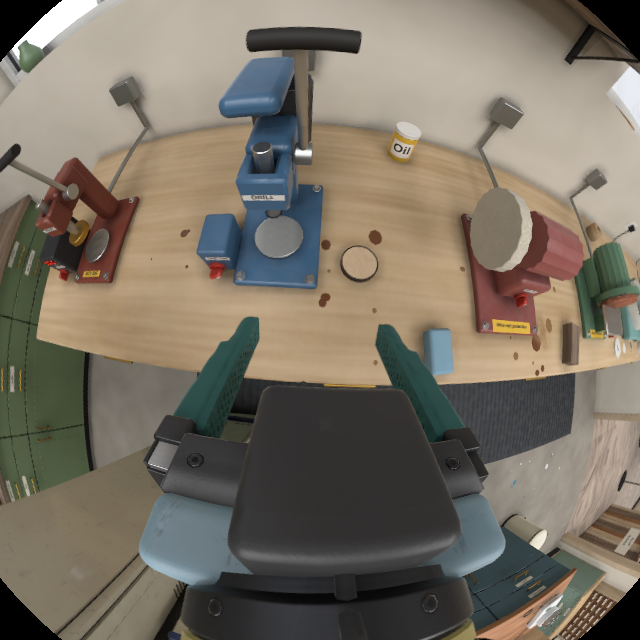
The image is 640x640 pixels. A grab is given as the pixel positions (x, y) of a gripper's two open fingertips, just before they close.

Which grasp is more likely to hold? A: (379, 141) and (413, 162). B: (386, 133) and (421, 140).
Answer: B

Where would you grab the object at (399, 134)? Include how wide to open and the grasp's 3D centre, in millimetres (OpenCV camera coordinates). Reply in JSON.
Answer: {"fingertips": [[389, 131], [420, 145]], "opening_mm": 81, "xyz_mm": [202, -431, 453]}

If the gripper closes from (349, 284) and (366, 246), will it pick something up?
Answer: Yes

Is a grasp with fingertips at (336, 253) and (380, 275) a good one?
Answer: Yes

